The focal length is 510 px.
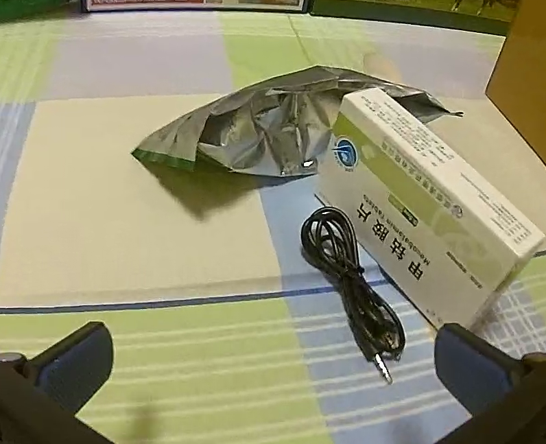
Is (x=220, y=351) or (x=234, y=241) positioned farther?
(x=234, y=241)

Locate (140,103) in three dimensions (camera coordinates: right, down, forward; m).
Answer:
(-0.092, -0.081, 0.339)

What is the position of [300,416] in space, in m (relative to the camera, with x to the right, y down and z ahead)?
(0.011, 0.082, 0.206)

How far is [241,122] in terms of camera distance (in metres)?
0.26

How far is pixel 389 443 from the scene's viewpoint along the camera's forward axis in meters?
0.20

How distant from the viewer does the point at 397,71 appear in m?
0.43

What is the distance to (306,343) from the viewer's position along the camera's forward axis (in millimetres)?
233

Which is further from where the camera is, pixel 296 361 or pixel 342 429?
pixel 296 361

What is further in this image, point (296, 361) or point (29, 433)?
point (296, 361)

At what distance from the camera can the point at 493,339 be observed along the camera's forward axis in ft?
0.81

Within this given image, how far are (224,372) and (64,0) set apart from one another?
1.211 ft

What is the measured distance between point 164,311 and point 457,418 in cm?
14.5

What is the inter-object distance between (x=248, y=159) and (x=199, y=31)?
207 millimetres

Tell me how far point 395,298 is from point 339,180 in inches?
2.74

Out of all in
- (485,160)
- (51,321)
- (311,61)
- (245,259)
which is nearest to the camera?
(51,321)

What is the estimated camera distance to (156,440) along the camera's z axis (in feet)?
0.62

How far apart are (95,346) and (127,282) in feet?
0.39

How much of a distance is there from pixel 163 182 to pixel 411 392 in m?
0.18

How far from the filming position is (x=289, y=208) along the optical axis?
29.1 centimetres

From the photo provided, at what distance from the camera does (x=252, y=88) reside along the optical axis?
0.27m

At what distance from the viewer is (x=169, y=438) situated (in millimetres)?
190

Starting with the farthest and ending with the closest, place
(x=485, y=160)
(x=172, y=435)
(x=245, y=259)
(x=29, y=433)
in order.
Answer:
(x=485, y=160) > (x=245, y=259) > (x=172, y=435) > (x=29, y=433)

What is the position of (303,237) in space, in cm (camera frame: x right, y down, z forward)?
(1.6, 0.8, 26.2)
